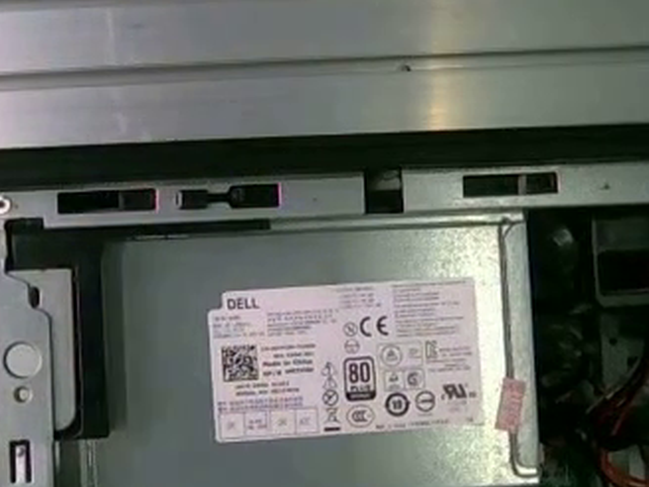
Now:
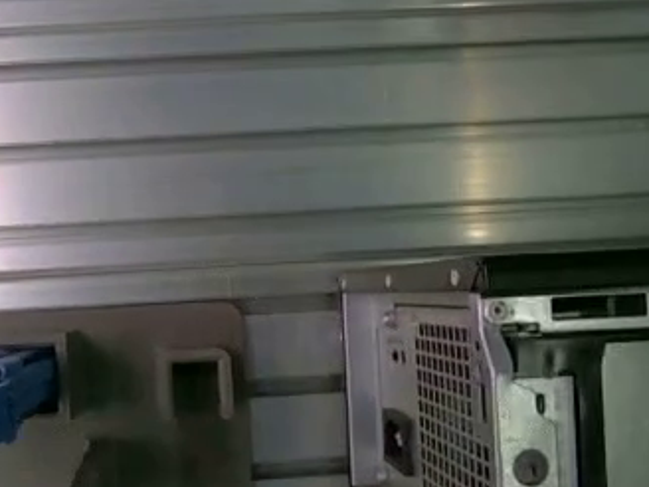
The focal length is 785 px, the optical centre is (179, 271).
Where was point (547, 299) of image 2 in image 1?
[53, 194]
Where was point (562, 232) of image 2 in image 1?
hidden
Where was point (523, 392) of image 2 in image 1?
[15, 285]
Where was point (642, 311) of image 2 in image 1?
[150, 206]
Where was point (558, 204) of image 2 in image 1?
hidden
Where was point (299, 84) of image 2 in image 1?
[23, 26]
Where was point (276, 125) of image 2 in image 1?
out of view
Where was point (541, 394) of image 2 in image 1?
[35, 287]
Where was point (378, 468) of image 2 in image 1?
hidden
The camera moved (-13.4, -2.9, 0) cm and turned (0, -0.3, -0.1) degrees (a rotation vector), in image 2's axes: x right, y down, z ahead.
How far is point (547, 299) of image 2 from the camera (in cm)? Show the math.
In image 1: (53, 194)
Lens distortion: small
Without the rotation = (53, 194) rotated by (0, 0.3, 0.1) degrees = (57, 194)
Parallax in x = 57 - 547 = -490 px
Pixels from centre = 57 - 179 = -122 px
Depth = (focal length · move right - pixels from centre · move ahead) / parallax = (785 · (-13.4) - (-122) · 0) / (-490) = (-10519 - 0) / (-490) = -10519 / (-490) = 21.5 cm
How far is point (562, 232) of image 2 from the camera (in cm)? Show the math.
In image 1: hidden, so can't triangulate
Estimated depth ≈ 38.5 cm
